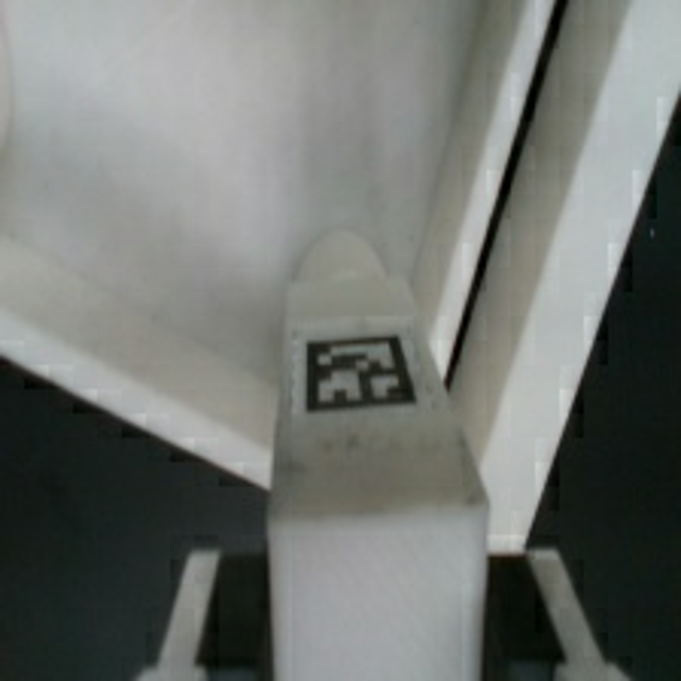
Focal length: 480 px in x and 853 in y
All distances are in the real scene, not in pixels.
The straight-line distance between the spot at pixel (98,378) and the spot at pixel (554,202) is 12.7 cm.
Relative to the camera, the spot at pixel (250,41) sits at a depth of 13.6 cm.
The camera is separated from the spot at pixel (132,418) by 12.9 cm.
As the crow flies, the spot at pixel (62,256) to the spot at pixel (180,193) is 3.6 cm.
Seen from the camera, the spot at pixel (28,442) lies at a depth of 15.7 cm.
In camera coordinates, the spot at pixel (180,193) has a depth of 14.2 cm.
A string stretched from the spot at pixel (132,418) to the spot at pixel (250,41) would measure 6.7 cm.
